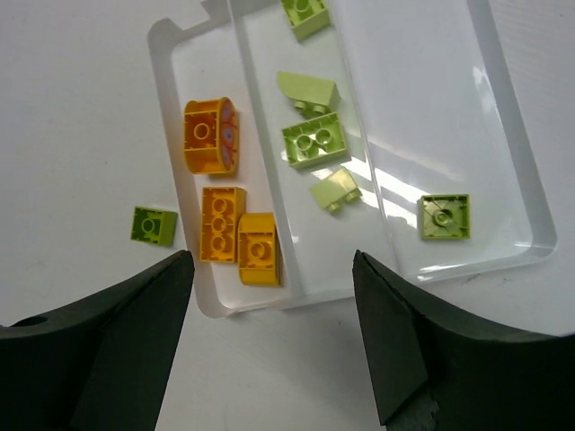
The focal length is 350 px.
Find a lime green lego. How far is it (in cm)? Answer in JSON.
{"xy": [154, 224], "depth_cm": 31.9}
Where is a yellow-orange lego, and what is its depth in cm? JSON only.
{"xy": [210, 120], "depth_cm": 28.5}
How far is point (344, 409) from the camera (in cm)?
28.8
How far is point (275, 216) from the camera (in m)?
0.277
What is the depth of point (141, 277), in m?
0.109
